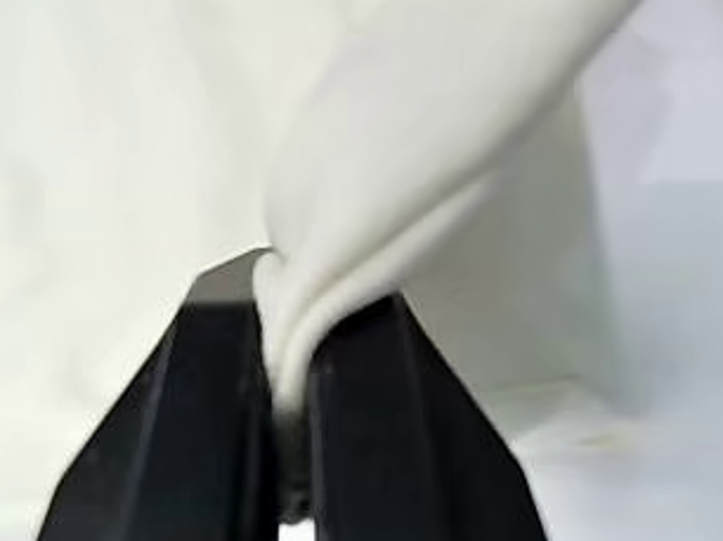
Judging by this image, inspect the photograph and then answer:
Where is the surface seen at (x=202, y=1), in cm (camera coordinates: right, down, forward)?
(-6.5, -11.0, 28.7)

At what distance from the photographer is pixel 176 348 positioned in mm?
67

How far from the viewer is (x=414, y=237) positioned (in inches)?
2.92

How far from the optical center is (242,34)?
10.79 inches

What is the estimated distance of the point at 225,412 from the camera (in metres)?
0.06

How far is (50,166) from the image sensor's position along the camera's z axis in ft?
0.89

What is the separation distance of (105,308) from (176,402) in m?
0.19

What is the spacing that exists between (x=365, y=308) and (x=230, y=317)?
1.3 cm

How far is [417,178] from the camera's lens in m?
0.07

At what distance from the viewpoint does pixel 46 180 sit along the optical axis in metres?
0.27

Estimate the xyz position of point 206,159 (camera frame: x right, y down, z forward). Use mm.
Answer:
(-56, -40, 253)

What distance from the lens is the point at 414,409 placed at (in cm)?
6.2

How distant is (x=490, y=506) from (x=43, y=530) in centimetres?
3.8

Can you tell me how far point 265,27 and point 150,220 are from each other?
0.290 ft

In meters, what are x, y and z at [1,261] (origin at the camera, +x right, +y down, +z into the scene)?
(-0.131, -0.004, 0.256)

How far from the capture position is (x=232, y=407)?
62 millimetres

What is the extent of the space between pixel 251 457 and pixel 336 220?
0.03m
